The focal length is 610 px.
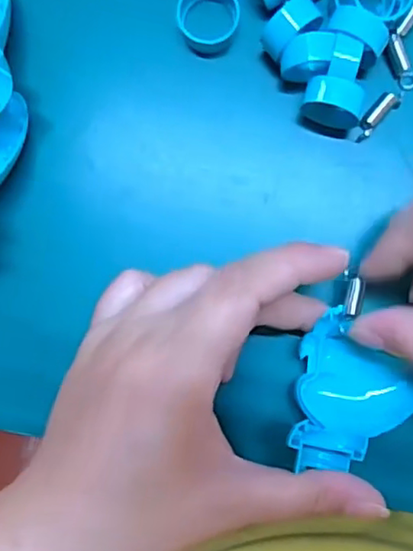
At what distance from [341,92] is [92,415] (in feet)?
0.515

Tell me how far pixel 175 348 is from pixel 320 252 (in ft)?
0.201

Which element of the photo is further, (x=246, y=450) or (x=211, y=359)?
(x=246, y=450)

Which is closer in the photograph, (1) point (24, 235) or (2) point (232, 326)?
(2) point (232, 326)

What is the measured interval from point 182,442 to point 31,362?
0.345 ft

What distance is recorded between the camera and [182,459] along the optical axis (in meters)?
0.201

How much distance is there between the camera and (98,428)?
8.19 inches

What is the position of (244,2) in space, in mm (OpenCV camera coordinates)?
(17, -117, 270)

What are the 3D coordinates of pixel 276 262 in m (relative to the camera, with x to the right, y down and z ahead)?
(0.024, -0.004, 0.202)

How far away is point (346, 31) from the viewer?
24.0 centimetres

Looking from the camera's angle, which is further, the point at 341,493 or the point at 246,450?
the point at 246,450

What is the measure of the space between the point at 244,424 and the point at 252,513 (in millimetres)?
52

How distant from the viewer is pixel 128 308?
0.237 meters

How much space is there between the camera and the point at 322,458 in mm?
231

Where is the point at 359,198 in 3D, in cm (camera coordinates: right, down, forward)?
(6.6, -3.3, 25.9)

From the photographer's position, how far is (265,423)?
0.262 metres

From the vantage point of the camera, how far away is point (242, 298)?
0.201m

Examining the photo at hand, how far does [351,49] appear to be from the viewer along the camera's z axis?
0.240 m

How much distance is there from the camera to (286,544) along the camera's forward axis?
30.2 centimetres

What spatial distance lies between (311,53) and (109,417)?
0.161 metres

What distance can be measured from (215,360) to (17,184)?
0.122m
